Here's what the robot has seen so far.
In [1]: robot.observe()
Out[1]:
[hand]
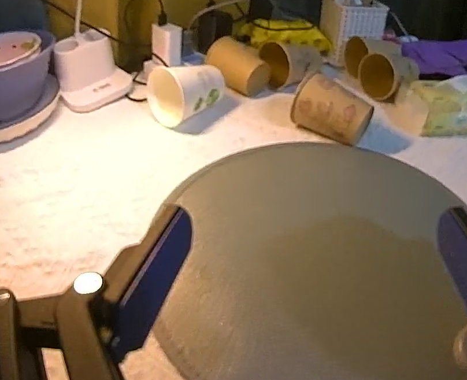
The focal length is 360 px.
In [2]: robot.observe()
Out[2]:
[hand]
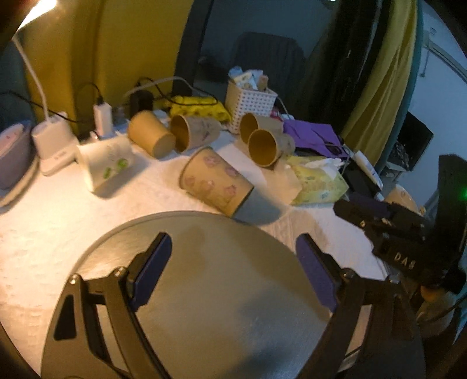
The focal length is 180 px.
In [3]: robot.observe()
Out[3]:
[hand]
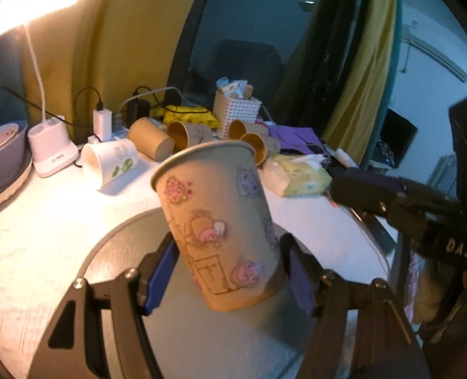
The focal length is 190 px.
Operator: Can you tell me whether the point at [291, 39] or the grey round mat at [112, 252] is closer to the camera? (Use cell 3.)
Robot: The grey round mat at [112, 252]
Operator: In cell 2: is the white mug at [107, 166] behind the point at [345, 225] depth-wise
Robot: No
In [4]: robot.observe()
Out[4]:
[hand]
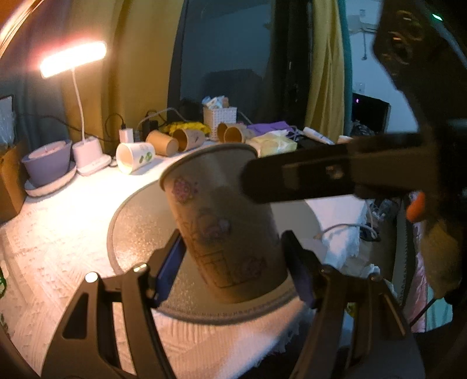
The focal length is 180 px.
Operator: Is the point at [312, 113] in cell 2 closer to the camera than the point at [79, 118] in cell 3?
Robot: No
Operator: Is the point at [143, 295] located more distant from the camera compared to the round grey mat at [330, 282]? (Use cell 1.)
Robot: No
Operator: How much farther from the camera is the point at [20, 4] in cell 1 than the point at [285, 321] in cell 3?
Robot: 222mm
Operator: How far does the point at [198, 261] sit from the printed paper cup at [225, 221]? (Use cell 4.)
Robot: Around 30mm
